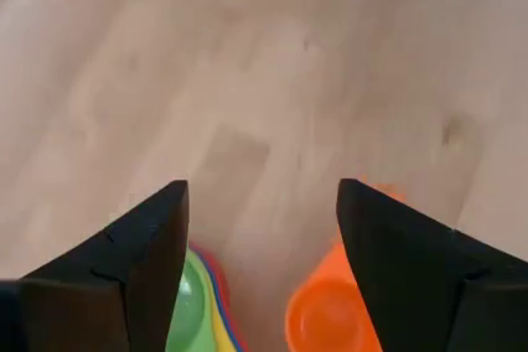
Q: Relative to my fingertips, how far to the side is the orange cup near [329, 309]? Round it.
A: 5 centimetres right
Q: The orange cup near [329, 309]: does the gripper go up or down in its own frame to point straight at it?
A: Down
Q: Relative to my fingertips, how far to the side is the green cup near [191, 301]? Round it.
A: 3 centimetres left
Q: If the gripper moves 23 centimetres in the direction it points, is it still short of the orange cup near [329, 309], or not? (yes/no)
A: No
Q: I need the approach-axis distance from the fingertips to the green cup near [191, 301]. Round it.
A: 9 centimetres
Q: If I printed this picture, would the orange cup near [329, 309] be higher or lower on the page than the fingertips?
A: Lower
